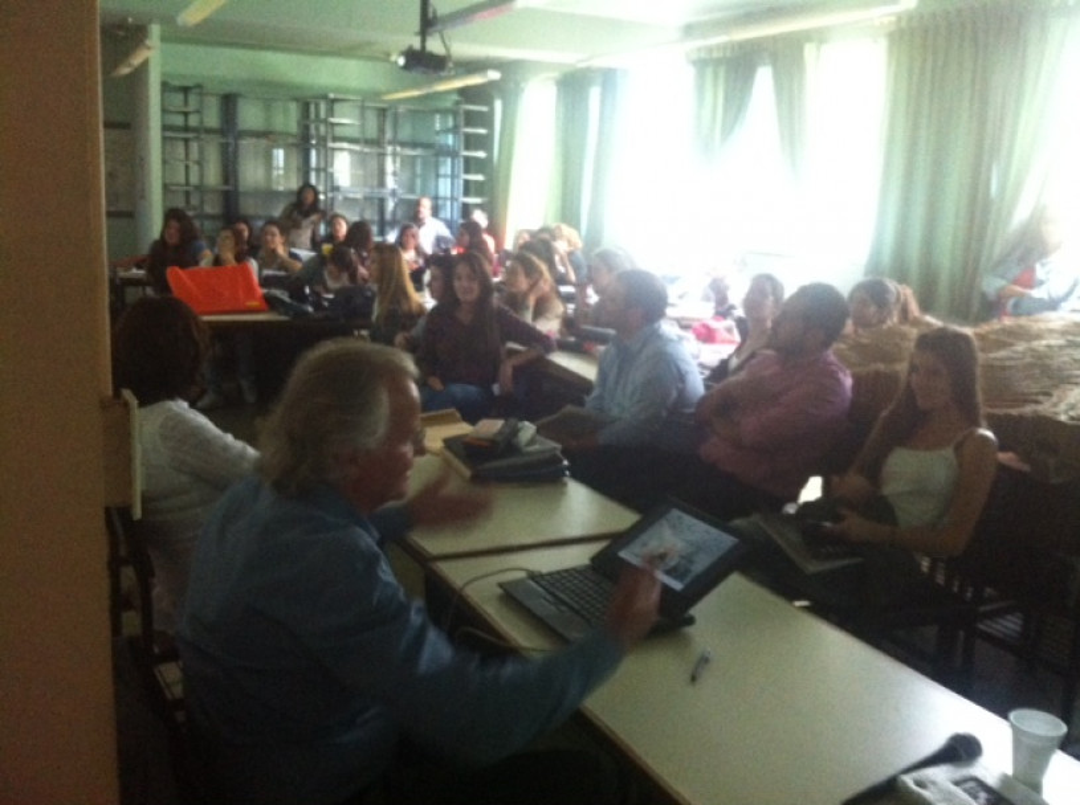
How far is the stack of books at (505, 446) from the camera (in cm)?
309.8
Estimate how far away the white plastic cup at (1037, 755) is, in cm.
149.8
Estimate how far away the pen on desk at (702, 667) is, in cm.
187.3
